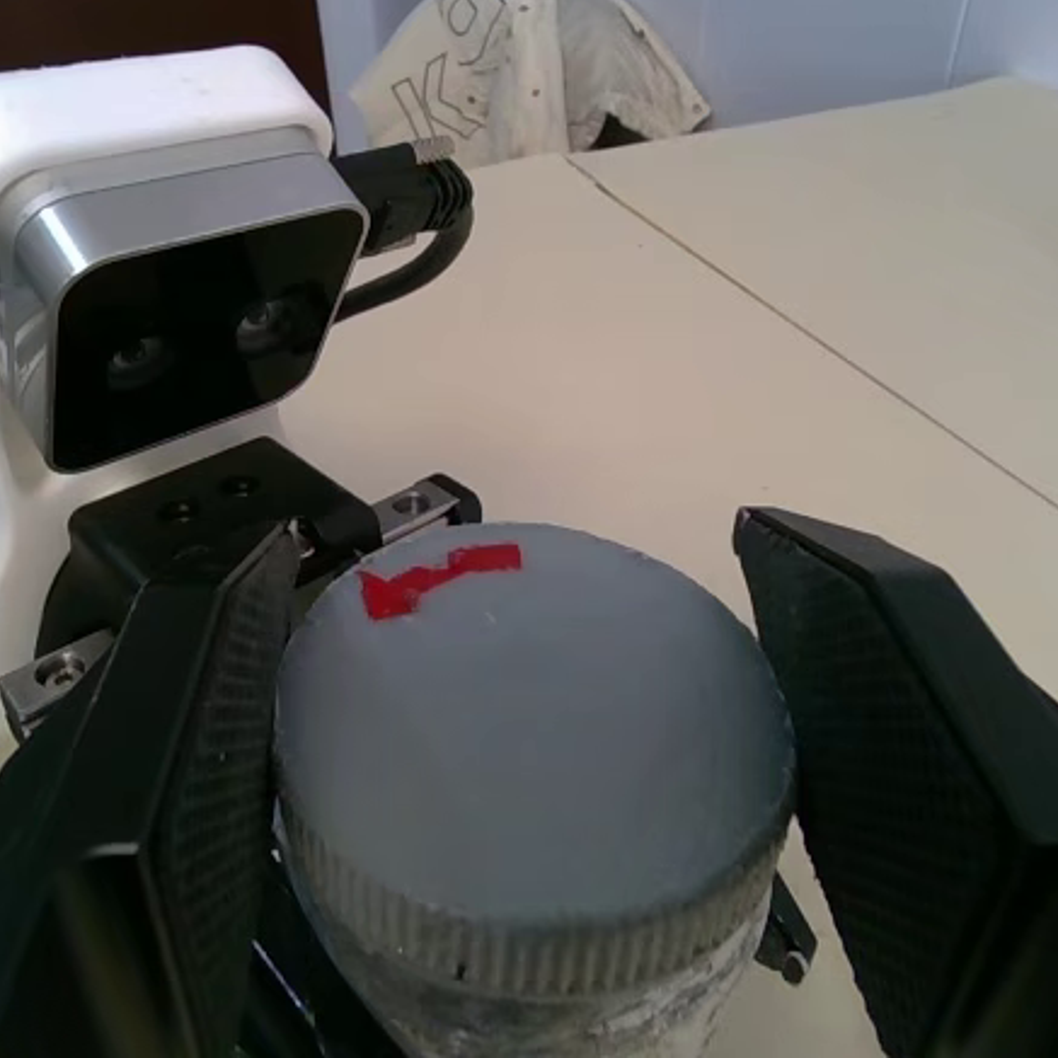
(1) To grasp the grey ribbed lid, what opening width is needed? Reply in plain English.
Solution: That'd be about 4.4 cm.
